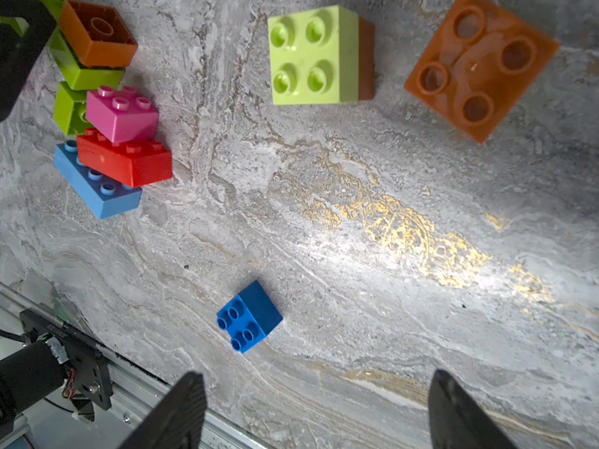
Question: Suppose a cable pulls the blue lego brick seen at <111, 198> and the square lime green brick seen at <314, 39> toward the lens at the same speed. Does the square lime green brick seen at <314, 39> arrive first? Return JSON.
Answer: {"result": "yes"}

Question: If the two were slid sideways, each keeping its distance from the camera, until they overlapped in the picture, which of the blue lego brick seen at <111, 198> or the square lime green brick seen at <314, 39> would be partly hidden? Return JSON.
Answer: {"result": "the blue lego brick"}

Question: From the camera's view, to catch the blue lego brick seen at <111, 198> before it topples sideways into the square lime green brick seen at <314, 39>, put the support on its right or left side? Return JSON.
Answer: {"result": "right"}

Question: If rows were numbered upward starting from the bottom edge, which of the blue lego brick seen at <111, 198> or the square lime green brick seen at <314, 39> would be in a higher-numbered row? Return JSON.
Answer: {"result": "the square lime green brick"}

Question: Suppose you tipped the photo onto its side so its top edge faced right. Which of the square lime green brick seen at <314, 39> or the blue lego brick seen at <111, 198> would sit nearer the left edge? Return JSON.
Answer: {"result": "the blue lego brick"}

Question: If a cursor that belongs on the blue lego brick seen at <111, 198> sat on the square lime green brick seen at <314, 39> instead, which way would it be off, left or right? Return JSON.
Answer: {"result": "right"}

